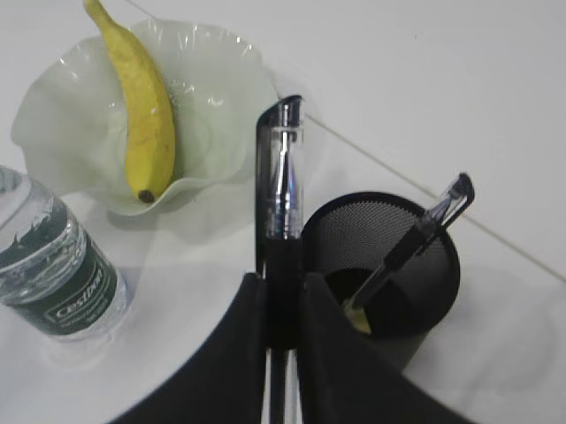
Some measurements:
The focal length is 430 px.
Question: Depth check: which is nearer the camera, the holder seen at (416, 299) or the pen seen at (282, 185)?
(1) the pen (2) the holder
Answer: (1)

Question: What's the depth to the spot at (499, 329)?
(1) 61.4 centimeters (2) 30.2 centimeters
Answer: (2)

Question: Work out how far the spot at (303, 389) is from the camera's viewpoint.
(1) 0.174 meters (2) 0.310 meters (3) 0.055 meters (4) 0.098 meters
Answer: (4)

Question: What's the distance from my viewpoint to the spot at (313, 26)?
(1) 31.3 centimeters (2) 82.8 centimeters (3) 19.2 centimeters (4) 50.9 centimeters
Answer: (4)

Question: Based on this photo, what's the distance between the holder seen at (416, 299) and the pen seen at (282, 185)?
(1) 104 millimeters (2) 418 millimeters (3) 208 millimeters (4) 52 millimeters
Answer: (3)

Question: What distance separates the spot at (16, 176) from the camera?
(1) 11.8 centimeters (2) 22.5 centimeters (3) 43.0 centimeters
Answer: (2)

